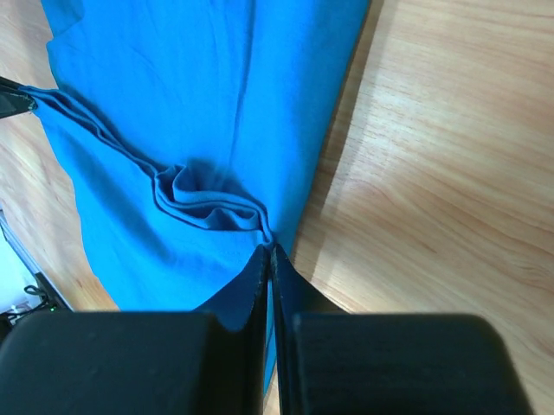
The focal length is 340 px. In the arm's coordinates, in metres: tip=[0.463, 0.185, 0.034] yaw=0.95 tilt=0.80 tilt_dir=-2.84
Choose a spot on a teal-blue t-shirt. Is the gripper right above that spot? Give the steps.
Teal-blue t-shirt: pixel (190, 104)
Where the gripper would land: (292, 237)
Gap right in the picture ≈ -0.056 m
Gap up in the picture ≈ 0.058 m
Picture right, in the arm's axes = (cos(yaw), sin(yaw)) = (cos(0.95), sin(0.95)) = (0.582, 0.813)
Picture up, in the arm's axes = (-sin(yaw), cos(yaw)) = (-0.813, 0.582)
Move = gap right × picture right + gap up × picture up = -0.056 × (0.582, 0.813) + 0.058 × (-0.813, 0.582) = (-0.080, -0.012) m
Goal = tip + move = (0.463, 0.185) + (-0.080, -0.012) = (0.383, 0.173) m
Distance to move = √((-0.080)² + (-0.012)²) = 0.081 m
Lined up (within 0.02 m)? 0.081 ≥ 0.02, so no
